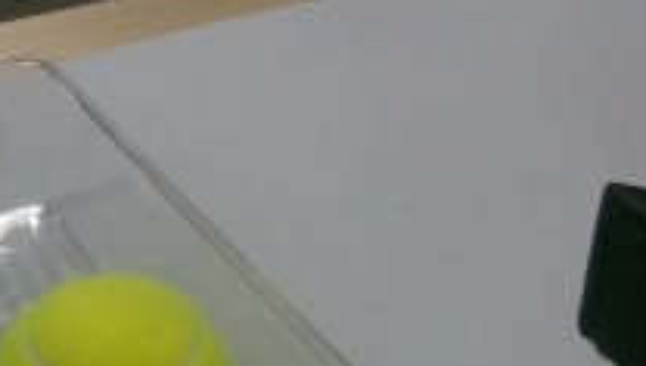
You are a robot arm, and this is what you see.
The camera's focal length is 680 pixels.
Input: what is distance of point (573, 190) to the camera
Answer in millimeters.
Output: About 369 millimeters.
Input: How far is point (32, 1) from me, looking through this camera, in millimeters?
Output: About 1559 millimeters from the camera.
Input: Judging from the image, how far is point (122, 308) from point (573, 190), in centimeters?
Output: Roughly 27.0 centimeters in a straight line.
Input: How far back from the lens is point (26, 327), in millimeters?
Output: It's 159 millimeters away.
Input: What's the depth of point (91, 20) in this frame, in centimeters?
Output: 46.8 centimeters.
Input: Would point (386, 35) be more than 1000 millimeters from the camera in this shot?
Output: no
